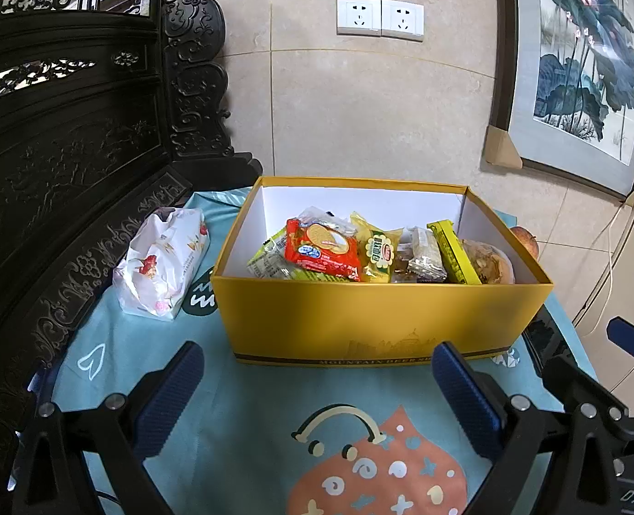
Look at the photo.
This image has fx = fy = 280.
Depth-wise, how much farther is the snack packets at x=363, y=256 than the yellow box at x=377, y=320, in cm?
=> 7.5 centimetres
How far is the yellow box at x=377, y=320 located from the snack packets at x=363, y=256, in cm?
=> 9.3 centimetres
The spot at pixel x=523, y=290 — depth, in cm?
=> 21.0 centimetres
Ranking the spot at pixel x=239, y=187 and the spot at pixel x=162, y=462 by distance from the camera, which comes out farther?
=> the spot at pixel x=239, y=187
Q: distance between the spot at pixel x=162, y=462 and the spot at pixel x=239, y=187, in cm?
=> 48.7 centimetres
